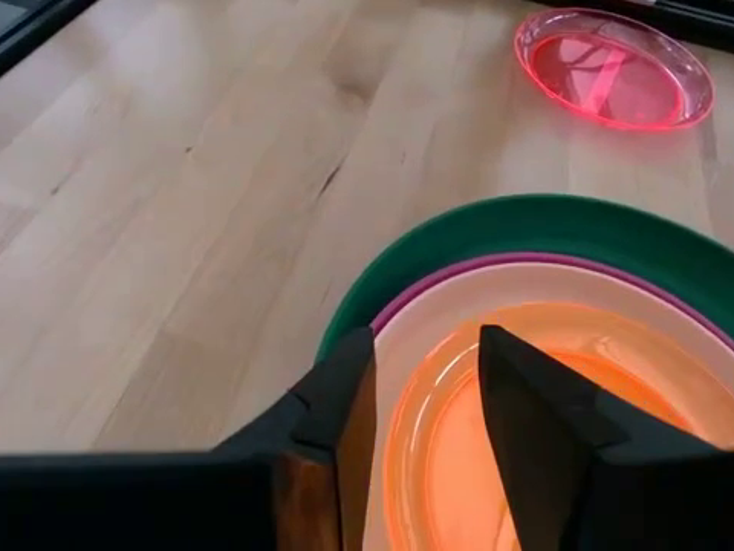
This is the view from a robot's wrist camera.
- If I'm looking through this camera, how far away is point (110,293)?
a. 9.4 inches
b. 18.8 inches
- a
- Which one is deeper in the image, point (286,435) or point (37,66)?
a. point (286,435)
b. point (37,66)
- b
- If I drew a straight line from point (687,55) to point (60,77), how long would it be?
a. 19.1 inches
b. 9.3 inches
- a
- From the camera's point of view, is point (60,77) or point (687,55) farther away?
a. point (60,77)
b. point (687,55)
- b
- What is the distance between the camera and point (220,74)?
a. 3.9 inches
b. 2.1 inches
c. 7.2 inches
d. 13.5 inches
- d
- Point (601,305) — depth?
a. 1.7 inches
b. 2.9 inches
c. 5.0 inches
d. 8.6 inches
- d
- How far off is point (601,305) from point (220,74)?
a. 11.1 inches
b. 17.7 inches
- a
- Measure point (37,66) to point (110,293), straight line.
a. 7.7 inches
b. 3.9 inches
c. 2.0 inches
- a
